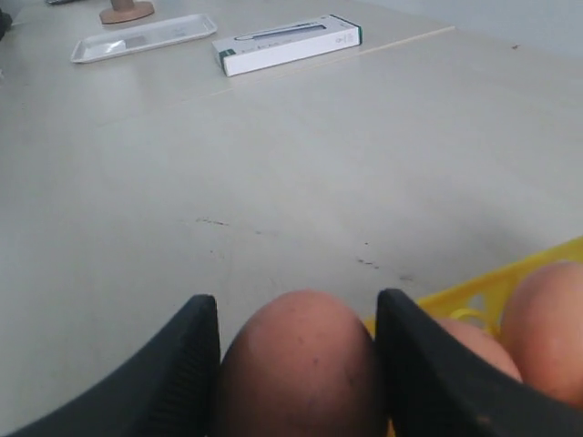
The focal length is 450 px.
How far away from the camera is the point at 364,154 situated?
0.38 meters

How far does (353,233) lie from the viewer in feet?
0.98

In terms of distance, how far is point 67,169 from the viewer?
1.430 ft

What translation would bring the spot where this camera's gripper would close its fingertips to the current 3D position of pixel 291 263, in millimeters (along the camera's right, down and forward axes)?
(0, 6, 163)

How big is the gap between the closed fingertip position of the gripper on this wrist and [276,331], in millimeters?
16

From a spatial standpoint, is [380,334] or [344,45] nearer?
[380,334]

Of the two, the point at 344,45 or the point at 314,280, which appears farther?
the point at 344,45

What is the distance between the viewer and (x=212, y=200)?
355 mm

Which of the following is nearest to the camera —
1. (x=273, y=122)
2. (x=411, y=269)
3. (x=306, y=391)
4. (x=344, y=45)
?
(x=306, y=391)

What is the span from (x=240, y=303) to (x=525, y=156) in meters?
0.25

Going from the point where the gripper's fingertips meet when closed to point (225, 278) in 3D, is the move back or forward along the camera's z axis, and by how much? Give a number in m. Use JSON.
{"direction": "forward", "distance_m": 0.160}

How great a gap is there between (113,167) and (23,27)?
0.92m

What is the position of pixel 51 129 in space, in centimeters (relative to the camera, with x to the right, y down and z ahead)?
(-27.7, -8.2, 52.7)

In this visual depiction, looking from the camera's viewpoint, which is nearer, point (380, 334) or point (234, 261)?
point (380, 334)

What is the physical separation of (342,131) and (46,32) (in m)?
0.91

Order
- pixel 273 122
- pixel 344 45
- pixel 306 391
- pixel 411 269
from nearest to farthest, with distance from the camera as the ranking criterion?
pixel 306 391
pixel 411 269
pixel 273 122
pixel 344 45

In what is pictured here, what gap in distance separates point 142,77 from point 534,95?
0.50m

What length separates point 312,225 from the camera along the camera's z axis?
0.31 m

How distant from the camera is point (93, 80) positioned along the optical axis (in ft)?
2.20

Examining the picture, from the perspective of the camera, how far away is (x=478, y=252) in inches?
10.60

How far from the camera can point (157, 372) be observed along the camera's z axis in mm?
80

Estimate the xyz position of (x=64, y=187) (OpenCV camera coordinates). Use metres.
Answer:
(-0.203, -0.012, 0.407)

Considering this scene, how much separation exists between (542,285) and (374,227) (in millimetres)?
150

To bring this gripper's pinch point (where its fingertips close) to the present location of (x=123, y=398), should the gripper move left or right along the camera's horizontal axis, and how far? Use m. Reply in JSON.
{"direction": "left", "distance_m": 0.028}

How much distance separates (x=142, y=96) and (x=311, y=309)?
0.54m

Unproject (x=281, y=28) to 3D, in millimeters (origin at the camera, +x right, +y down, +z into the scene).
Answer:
(-12, -254, 666)

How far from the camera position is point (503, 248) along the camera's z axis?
0.27 m
